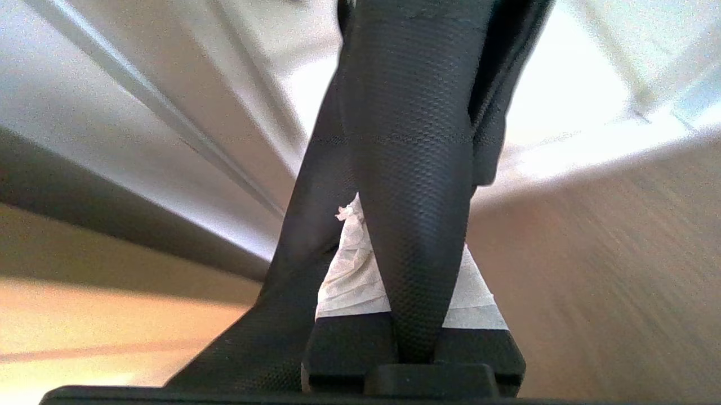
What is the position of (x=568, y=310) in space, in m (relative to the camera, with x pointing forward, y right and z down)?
(0.779, 0.446, 0.225)

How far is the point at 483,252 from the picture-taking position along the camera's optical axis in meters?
0.836

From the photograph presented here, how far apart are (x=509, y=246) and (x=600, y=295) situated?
0.212m

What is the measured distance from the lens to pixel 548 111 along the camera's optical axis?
2.830ft

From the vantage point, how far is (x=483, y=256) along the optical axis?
831mm

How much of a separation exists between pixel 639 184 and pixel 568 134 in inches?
8.53

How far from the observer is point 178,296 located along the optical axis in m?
0.345

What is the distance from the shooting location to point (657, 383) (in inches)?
28.25

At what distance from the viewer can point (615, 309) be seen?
772mm

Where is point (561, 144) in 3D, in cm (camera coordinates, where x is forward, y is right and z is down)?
(83.6, 46.0, -14.2)

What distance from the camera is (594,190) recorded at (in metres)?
0.864

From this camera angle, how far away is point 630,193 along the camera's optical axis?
855 mm

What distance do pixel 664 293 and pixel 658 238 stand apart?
12.2cm

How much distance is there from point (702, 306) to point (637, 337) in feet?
0.507

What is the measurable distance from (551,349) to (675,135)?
561mm

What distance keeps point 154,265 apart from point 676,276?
989 mm

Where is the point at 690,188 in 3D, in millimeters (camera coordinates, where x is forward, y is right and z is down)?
(846, 772, -41)

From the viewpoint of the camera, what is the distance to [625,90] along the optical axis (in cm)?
86.4
